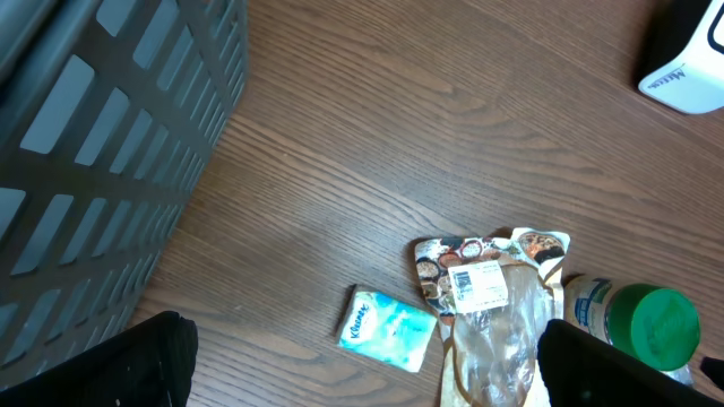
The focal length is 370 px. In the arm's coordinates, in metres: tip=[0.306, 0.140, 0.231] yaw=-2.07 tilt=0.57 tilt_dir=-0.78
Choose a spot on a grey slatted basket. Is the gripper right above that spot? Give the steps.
Grey slatted basket: pixel (117, 85)
Going straight down, the gripper lands at: (314, 263)
Error right in the image ~ -0.076 m
Error up in the image ~ 0.073 m
Image right, in the arm's axes = (cos(yaw), sin(yaw)) = (cos(-2.07), sin(-2.07)) = (-0.479, -0.878)
Image up, in the arm's axes = (-sin(yaw), cos(yaw)) = (0.878, -0.479)
Move = error right * image right + error up * image up = -0.076 * (-0.479, -0.878) + 0.073 * (0.878, -0.479) = (0.100, 0.032) m
Target = tip + move = (0.306, 0.140) + (0.100, 0.032) = (0.406, 0.172) m
Length of the move = sqrt(0.100**2 + 0.032**2) = 0.105 m
Lined up (within 0.02 m)? 0.105 >= 0.02, so no
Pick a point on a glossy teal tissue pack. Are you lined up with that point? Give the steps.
Glossy teal tissue pack: pixel (386, 328)
Going straight down, the gripper lands at: (314, 263)
Error right in the image ~ 0.060 m
Error up in the image ~ -0.052 m
Image right, in the arm's axes = (cos(yaw), sin(yaw)) = (cos(-2.07), sin(-2.07)) = (-0.479, -0.878)
Image up, in the arm's axes = (-sin(yaw), cos(yaw)) = (0.878, -0.479)
Move = error right * image right + error up * image up = 0.060 * (-0.479, -0.878) + (-0.052) * (0.878, -0.479) = (-0.074, -0.028) m
Target = tip + move = (0.306, 0.140) + (-0.074, -0.028) = (0.232, 0.112) m
Length of the move = sqrt((-0.074)**2 + (-0.028)**2) = 0.079 m
Lined up (within 0.02 m)? 0.079 >= 0.02, so no
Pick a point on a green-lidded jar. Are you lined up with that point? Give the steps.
Green-lidded jar: pixel (639, 315)
Going straight down, the gripper lands at: (314, 263)
Error right in the image ~ 0.252 m
Error up in the image ~ -0.034 m
Image right, in the arm's axes = (cos(yaw), sin(yaw)) = (cos(-2.07), sin(-2.07)) = (-0.479, -0.878)
Image up, in the arm's axes = (-sin(yaw), cos(yaw)) = (0.878, -0.479)
Move = error right * image right + error up * image up = 0.252 * (-0.479, -0.878) + (-0.034) * (0.878, -0.479) = (-0.151, -0.205) m
Target = tip + move = (0.306, 0.140) + (-0.151, -0.205) = (0.155, -0.065) m
Length of the move = sqrt((-0.151)**2 + (-0.205)**2) = 0.255 m
Lined up (within 0.02 m)? 0.255 >= 0.02, so no
